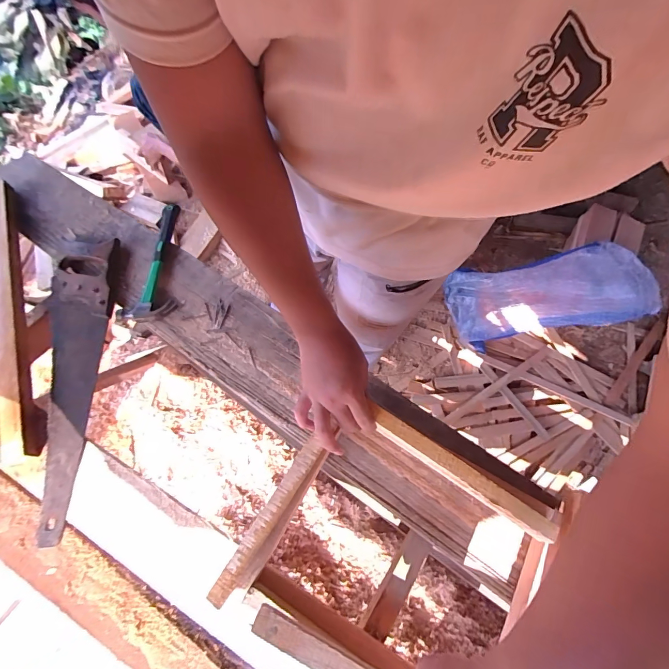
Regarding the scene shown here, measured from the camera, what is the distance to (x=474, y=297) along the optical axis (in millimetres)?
1299

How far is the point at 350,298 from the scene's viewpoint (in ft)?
2.198

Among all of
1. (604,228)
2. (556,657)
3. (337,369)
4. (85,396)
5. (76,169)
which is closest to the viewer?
(556,657)

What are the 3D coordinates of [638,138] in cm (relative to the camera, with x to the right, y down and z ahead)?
(13.6, -8.8, 16.3)

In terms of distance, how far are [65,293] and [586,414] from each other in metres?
1.444

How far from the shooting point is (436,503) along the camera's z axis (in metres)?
0.518

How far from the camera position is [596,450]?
1164 millimetres

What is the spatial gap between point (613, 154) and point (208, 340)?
580mm

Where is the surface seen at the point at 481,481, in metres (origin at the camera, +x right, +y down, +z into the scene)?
(0.185, 0.185, 0.459)

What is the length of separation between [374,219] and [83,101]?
2.438m

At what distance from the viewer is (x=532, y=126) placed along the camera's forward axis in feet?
0.633

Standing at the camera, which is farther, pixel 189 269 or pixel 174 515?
pixel 189 269

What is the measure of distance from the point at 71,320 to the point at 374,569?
800 millimetres

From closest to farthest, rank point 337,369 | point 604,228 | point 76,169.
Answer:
1. point 337,369
2. point 604,228
3. point 76,169

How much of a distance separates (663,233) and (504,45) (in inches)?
72.68

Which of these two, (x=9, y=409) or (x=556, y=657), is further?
(x=9, y=409)

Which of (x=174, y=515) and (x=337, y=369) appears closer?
(x=337, y=369)

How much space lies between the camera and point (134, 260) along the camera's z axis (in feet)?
2.269

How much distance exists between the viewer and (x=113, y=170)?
1615 millimetres

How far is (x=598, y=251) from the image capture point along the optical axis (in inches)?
46.54

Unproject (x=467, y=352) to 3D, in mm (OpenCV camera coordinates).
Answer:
(464, 62, 1269)

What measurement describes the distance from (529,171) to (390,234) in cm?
27.4

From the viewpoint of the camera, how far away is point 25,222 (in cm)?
72.0
